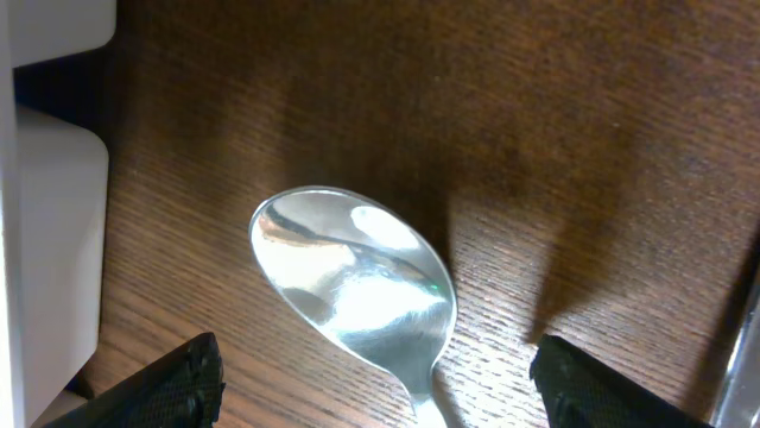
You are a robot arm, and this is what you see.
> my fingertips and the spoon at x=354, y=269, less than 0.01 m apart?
no
